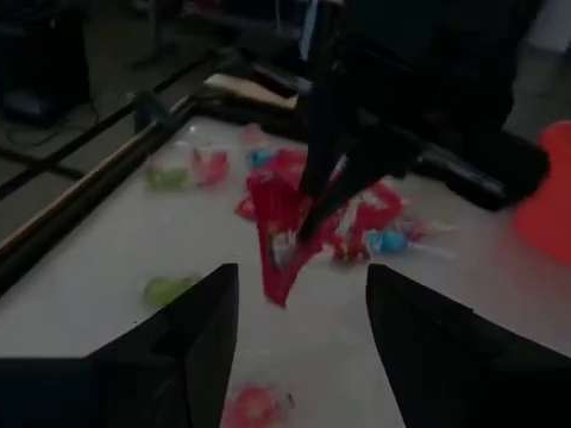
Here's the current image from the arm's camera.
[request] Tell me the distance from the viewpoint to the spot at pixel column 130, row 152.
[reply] About 42.6 centimetres
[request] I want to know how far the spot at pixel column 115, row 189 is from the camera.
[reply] About 39.4 centimetres
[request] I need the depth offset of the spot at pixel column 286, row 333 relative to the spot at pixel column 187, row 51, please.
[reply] About -279.0 centimetres
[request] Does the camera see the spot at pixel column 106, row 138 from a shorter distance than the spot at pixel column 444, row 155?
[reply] No
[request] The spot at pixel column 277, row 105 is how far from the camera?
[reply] About 59.4 centimetres
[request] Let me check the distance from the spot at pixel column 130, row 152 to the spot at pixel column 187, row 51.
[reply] About 300.3 centimetres
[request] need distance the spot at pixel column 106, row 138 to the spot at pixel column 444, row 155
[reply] About 206.3 centimetres
